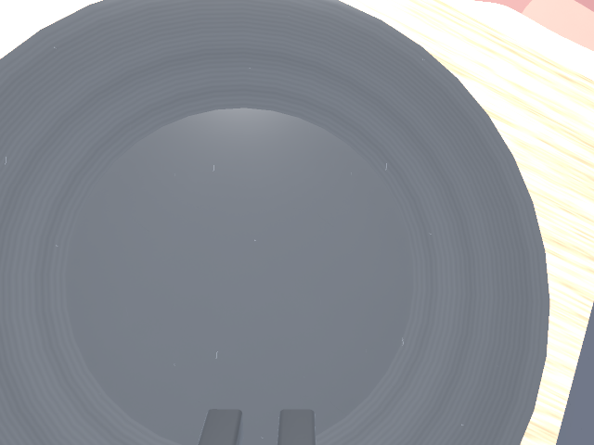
[INFO] camera range to point (228,323): 0.183m
[INFO] depth order point (96,409) vs point (567,323) - farther: point (567,323)
[INFO] depth to the plate at (258,233): 0.193m
[INFO] point (267,441) distance from lens: 0.176m
[INFO] camera depth of point (522,206): 0.197m
[INFO] depth to point (160,102): 0.195m
